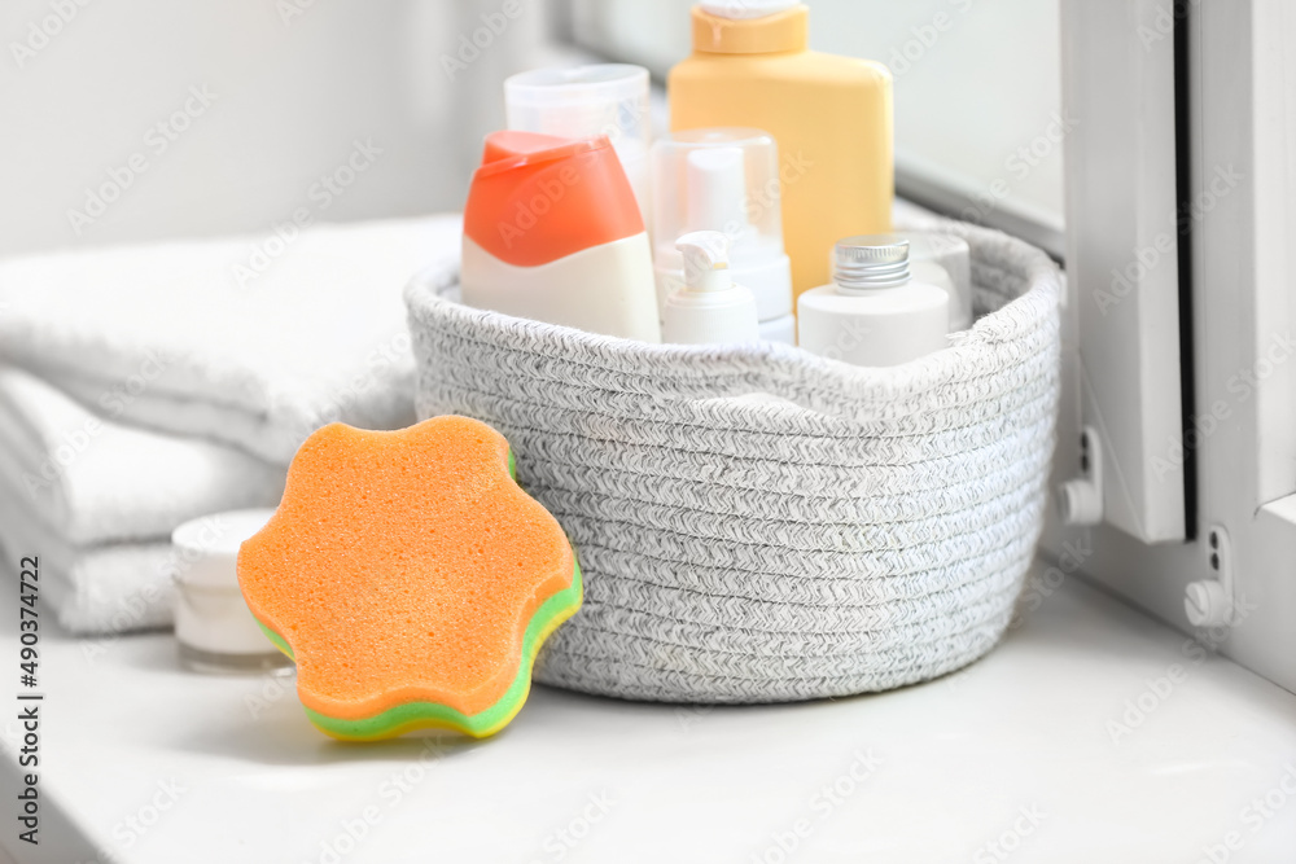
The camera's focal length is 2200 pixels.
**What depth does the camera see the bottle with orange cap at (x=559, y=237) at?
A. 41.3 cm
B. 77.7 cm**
B.

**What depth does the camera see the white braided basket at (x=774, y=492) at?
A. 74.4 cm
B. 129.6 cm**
A.

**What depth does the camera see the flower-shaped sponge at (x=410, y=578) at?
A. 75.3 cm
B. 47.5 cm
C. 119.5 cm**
A.

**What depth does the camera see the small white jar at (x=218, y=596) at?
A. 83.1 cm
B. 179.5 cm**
A.

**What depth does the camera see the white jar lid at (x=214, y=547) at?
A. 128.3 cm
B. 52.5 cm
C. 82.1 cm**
C.

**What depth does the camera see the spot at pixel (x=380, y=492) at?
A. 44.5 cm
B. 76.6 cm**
B.

